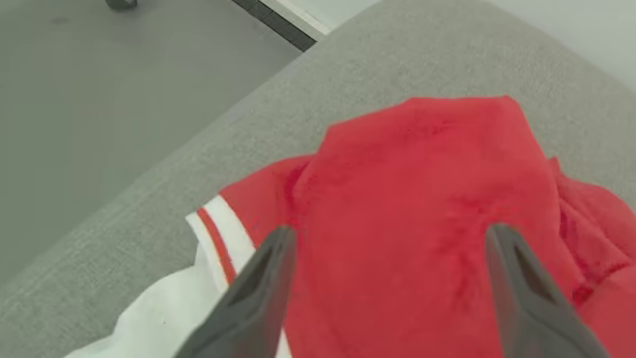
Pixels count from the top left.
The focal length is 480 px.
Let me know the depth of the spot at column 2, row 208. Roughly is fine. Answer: Depth: 23 inches.
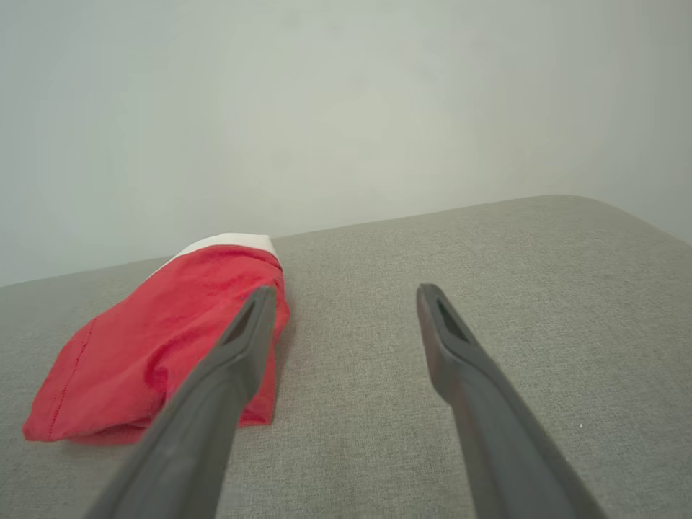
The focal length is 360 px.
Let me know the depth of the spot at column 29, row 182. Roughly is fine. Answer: Depth: 25 inches.
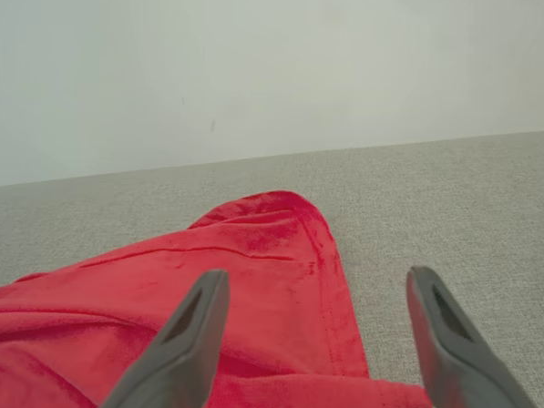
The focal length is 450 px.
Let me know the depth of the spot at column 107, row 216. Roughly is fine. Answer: Depth: 15 inches.
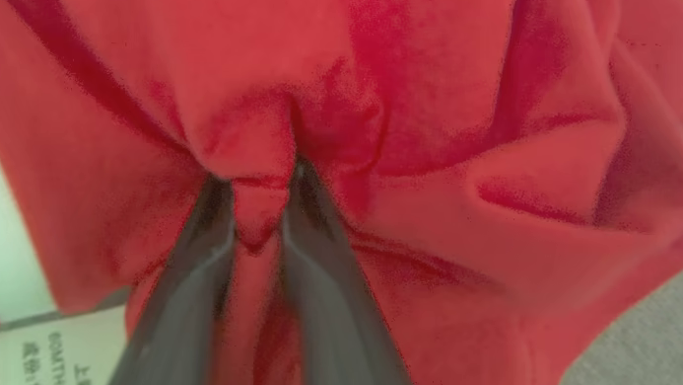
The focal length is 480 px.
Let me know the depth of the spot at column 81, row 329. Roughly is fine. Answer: Depth: 4 inches.
